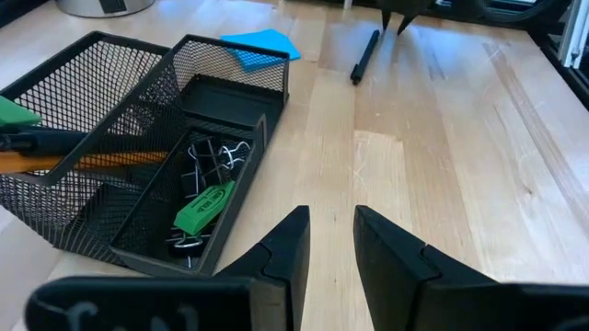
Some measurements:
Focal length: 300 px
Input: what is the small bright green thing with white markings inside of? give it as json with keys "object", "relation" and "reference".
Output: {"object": "small green thing", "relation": "in", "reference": "black mesh organizer"}
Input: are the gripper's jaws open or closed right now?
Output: they're open
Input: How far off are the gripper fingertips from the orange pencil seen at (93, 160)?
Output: Something like 0.110 m.
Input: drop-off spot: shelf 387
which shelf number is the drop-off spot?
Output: shelf 387
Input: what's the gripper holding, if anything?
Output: it isn't holding anything.
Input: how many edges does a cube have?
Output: a cube has 12 edges.
